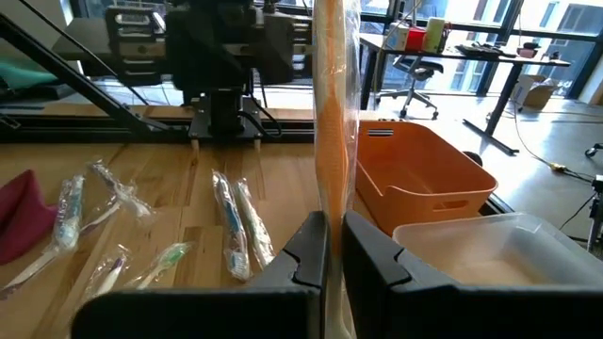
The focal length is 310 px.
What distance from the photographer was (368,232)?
0.086 m

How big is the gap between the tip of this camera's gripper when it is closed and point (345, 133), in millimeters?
32

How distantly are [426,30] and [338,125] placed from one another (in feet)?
7.655

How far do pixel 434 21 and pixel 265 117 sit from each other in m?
1.967

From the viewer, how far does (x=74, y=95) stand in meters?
2.699

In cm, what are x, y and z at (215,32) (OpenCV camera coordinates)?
(-7.8, -11.5, 25.5)

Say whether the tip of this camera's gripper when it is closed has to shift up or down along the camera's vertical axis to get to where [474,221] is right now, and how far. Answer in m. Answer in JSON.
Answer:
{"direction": "down", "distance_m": 0.035}

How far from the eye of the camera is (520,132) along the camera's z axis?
312.9cm

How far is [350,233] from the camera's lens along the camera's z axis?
0.284 ft

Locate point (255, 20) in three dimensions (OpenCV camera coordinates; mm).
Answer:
(-44, -127, 258)

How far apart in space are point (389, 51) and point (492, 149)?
142.4cm

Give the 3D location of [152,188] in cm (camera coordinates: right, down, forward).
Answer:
(-20.9, 2.5, 40.9)

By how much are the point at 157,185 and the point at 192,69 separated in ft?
0.743

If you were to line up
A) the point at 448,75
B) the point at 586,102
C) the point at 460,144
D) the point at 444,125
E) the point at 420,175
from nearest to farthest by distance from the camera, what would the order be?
the point at 420,175
the point at 460,144
the point at 444,125
the point at 448,75
the point at 586,102

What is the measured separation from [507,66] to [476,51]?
195.6 cm

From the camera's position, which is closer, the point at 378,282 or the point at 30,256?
the point at 378,282

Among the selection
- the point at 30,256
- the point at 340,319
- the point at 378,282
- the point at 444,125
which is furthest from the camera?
the point at 444,125

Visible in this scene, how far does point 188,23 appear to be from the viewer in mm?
236

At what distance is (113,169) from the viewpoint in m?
0.438

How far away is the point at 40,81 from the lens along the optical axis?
2481mm

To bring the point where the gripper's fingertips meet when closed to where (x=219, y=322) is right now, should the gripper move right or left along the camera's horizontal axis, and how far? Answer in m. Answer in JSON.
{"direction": "left", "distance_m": 0.021}

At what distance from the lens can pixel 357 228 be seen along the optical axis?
88mm

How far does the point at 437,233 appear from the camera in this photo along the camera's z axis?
31.0 cm

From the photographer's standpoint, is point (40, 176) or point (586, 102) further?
point (586, 102)

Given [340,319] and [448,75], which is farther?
[448,75]

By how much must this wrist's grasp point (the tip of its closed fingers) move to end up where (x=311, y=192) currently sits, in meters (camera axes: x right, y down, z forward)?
(-0.005, 0.014, 0.334)

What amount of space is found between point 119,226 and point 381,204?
0.302 metres
